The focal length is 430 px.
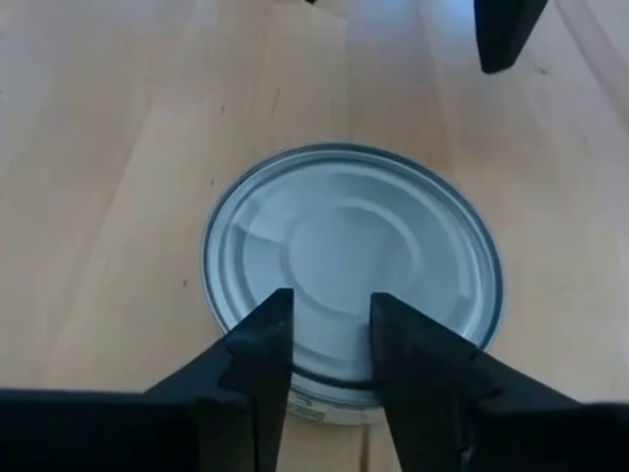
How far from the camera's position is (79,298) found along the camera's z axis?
11.8 cm

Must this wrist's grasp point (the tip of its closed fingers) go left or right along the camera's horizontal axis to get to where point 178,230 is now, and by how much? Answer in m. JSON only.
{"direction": "left", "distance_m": 0.046}

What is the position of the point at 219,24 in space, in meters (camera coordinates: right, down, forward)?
(-0.044, -0.097, 0.192)

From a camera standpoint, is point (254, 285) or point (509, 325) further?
point (509, 325)

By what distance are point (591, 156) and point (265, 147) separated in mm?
126

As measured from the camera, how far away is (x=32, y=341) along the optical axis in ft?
0.36

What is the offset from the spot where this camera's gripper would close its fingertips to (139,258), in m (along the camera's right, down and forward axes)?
(-0.056, -0.013, 0.017)

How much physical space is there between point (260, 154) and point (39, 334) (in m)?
0.09

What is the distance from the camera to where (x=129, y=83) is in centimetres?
16.6

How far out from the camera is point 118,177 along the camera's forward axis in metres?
0.14

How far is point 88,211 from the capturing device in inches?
5.25

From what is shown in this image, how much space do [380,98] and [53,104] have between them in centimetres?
12.9

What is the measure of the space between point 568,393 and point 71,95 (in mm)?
196

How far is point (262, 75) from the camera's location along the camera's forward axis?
177 millimetres

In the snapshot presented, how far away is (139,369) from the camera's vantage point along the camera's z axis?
11.0 cm

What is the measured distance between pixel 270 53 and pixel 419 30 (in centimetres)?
7.3

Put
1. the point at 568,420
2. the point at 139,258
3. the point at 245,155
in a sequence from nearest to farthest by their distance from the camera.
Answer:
1. the point at 568,420
2. the point at 139,258
3. the point at 245,155

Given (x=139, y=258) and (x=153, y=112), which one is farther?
(x=153, y=112)

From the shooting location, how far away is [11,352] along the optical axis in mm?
108

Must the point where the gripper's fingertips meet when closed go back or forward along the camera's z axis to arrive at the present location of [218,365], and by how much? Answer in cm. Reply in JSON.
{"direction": "back", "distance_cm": 4.6}

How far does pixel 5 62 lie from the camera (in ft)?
0.54

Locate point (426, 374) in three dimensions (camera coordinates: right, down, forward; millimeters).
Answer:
(19, 23, 73)

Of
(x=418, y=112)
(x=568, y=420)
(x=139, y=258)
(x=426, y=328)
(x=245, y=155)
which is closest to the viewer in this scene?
(x=568, y=420)

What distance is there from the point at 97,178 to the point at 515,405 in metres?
0.14

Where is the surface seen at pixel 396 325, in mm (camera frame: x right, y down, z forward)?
(16, 18, 87)

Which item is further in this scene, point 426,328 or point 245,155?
point 245,155

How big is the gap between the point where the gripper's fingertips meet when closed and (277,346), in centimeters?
3.2
